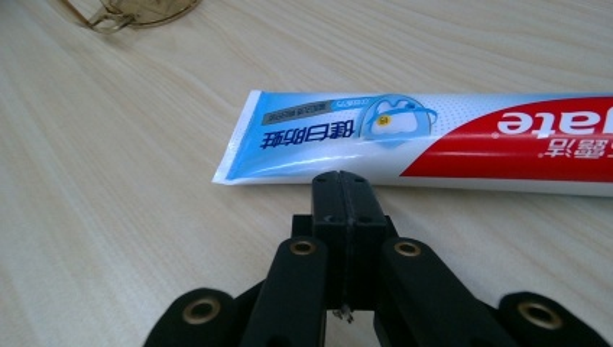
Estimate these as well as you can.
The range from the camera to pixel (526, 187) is 115 mm.
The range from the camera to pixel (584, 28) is 170 mm.
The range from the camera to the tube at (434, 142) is 117 mm.
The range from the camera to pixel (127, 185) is 152 mm.
